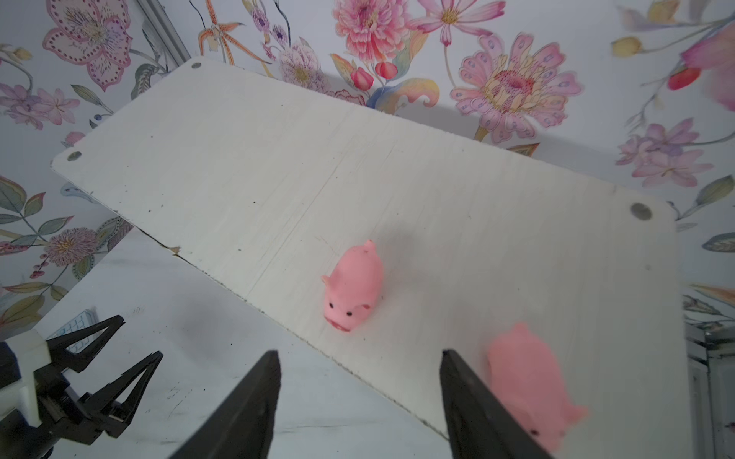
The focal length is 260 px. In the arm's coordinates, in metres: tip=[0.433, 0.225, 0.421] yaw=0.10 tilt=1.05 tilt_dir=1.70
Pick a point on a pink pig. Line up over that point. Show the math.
Pink pig: at (353, 284)
Spot straight below the gripper: (365, 378)
Offset right in the image ≈ -0.006 m
Offset up in the image ≈ 0.041 m
Image right, in the arm's axes = (cos(yaw), sin(yaw)) = (cos(0.10), sin(0.10)) = (0.995, 0.100)
Image up, in the arm's axes = (-sin(yaw), cos(yaw)) = (-0.100, 0.995)
Move = offset right × image right + offset up × image up = -0.006 × (0.995, 0.100) + 0.041 × (-0.100, 0.995) = (-0.010, 0.040) m
Goal = tip + move = (0.433, 0.225) + (-0.010, 0.040) = (0.423, 0.265) m
Length of the move = √((-0.010)² + 0.040²) = 0.041 m
Lined up before the move (within 0.02 m)? 0.041 ≥ 0.02, so no
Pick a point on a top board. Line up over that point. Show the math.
Top board: at (261, 174)
Spot straight below the gripper: (365, 378)
Offset right in the image ≈ -0.090 m
Offset up in the image ≈ 0.144 m
Image right, in the arm's axes = (cos(yaw), sin(yaw)) = (cos(0.10), sin(0.10)) = (0.995, 0.100)
Image up, in the arm's axes = (-sin(yaw), cos(yaw)) = (-0.100, 0.995)
Move = offset right × image right + offset up × image up = -0.090 × (0.995, 0.100) + 0.144 × (-0.100, 0.995) = (-0.104, 0.134) m
Goal = tip + move = (0.433, 0.225) + (-0.104, 0.134) = (0.329, 0.359) m
Length of the move = √((-0.104)² + 0.134²) = 0.170 m
Lined up before the move (within 0.02 m)? 0.170 ≥ 0.02, so no
